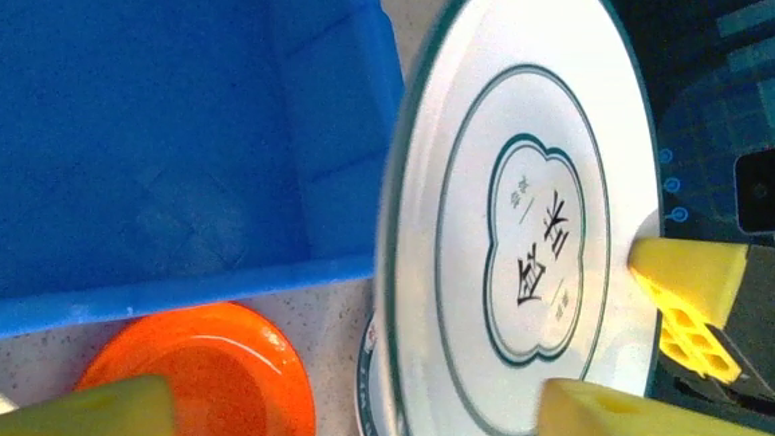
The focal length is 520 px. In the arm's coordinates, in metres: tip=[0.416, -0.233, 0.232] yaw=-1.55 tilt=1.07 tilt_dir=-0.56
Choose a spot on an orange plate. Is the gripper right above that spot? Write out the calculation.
Orange plate: at (246, 421)
Going straight down, the gripper lands at: (26, 401)
Error right in the picture ≈ 0.122 m
Error up in the picture ≈ -0.010 m
Picture right, in the arm's axes = (cos(yaw), sin(yaw)) = (cos(-1.55), sin(-1.55)) = (0.021, -1.000)
Picture up, in the arm's axes = (-sin(yaw), cos(yaw)) = (1.000, 0.021)
Move = error right × picture right + error up × picture up = 0.122 × (0.021, -1.000) + (-0.010) × (1.000, 0.021) = (-0.007, -0.122) m
New position = tip + move = (0.416, -0.233) + (-0.007, -0.122) = (0.409, -0.355) m
Distance to move = √((-0.007)² + (-0.122)²) = 0.122 m
Lined up (within 0.02 m)? 0.122 ≥ 0.02, so no
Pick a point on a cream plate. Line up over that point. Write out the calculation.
Cream plate: at (523, 187)
Going straight down, the gripper lands at: (26, 401)
Error right in the picture ≈ 0.074 m
Error up in the picture ≈ 0.064 m
Picture right, in the arm's axes = (cos(yaw), sin(yaw)) = (cos(-1.55), sin(-1.55)) = (0.021, -1.000)
Picture up, in the arm's axes = (-sin(yaw), cos(yaw)) = (1.000, 0.021)
Move = error right × picture right + error up × picture up = 0.074 × (0.021, -1.000) + 0.064 × (1.000, 0.021) = (0.066, -0.073) m
New position = tip + move = (0.416, -0.233) + (0.066, -0.073) = (0.482, -0.306) m
Distance to move = √(0.066² + (-0.073)²) = 0.098 m
Lined up before moving (within 0.02 m)? 0.098 ≥ 0.02, so no
